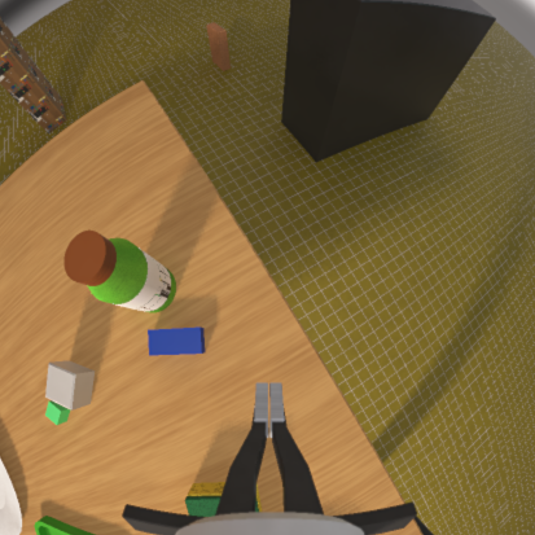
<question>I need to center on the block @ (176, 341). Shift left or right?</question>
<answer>Pretty sure it's left.</answer>
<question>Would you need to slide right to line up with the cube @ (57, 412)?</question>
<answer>No</answer>
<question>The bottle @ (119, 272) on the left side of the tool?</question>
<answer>Yes</answer>
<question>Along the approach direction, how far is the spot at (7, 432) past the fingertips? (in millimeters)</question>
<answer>Estimated 23 mm.</answer>
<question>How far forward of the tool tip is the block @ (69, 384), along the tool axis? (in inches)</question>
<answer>The block @ (69, 384): 1.6 in.</answer>
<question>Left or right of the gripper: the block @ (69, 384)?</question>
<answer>left</answer>
